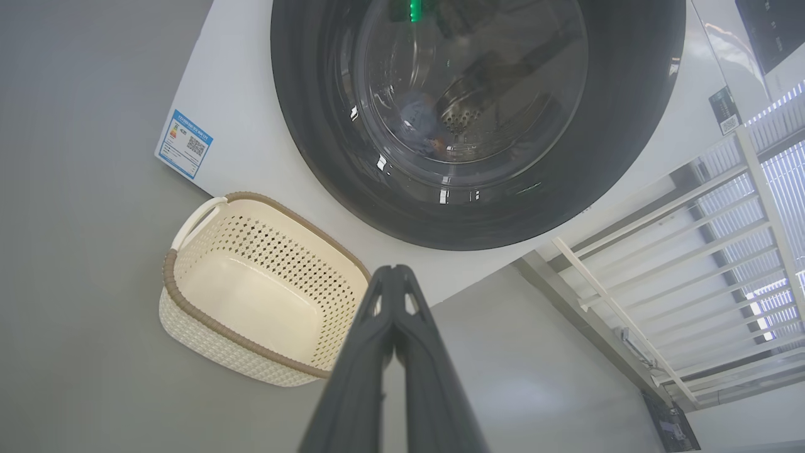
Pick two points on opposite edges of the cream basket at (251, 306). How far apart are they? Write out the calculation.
Real span ~ 23.4 cm
Edge pixels: (224, 366), (295, 212)
Span in pixels = sqrt((295 - 224)**2 + (366 - 212)**2) = 170 px
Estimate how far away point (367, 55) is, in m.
0.397
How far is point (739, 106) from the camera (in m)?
0.360
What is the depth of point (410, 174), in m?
0.465
